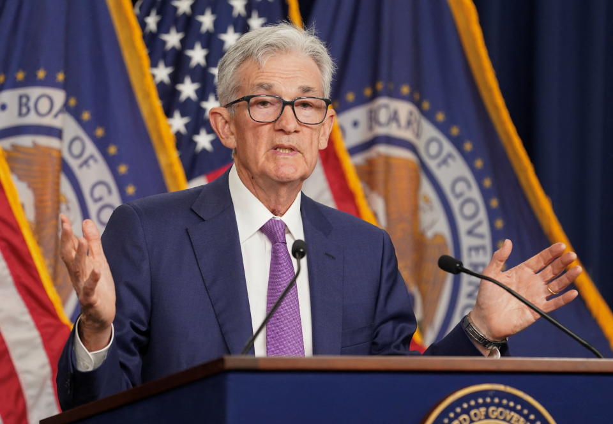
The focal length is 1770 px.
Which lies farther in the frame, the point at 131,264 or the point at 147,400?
the point at 131,264

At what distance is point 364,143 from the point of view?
8.23m

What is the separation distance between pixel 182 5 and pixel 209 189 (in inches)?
127

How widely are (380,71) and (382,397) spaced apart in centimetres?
541

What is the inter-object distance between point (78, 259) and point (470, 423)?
96cm

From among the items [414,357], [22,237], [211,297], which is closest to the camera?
[414,357]

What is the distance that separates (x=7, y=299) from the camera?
6.85 meters

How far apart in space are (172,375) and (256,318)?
1.64 m

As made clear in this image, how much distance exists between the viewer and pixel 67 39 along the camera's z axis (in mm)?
7656

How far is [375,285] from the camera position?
507cm

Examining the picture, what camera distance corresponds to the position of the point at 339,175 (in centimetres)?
794

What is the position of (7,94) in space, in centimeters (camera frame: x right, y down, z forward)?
(-124, -49, 732)

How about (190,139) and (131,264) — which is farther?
(190,139)

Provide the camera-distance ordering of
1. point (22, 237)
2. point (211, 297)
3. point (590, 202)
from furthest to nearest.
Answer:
point (590, 202), point (22, 237), point (211, 297)

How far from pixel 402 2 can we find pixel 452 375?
17.9ft

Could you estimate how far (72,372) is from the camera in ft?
12.2

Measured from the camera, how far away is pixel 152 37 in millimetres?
8125

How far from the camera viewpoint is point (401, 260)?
7.93m

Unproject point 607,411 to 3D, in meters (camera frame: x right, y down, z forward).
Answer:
(0.52, 0.35, 3.07)

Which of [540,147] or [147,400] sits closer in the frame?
[147,400]

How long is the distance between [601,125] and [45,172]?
2.82 meters

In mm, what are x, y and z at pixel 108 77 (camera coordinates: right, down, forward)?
(-861, -585, 7691)

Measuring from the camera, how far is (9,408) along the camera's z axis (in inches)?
266
